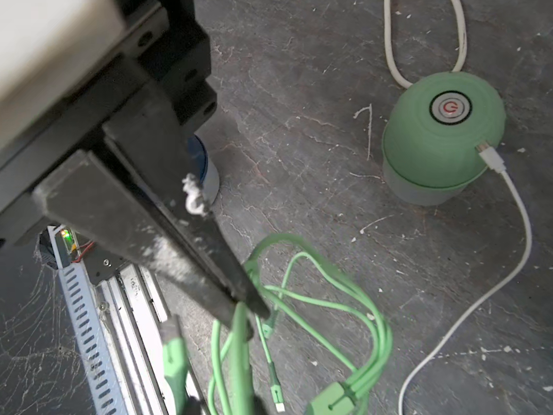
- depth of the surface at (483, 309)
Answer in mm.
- About 354 mm
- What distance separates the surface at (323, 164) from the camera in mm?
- About 427 mm
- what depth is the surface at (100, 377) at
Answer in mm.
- About 396 mm
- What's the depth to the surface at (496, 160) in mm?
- About 283 mm
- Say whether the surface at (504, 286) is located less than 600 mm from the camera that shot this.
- Yes
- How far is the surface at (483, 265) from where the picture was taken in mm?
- About 365 mm
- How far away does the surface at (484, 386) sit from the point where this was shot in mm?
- About 335 mm
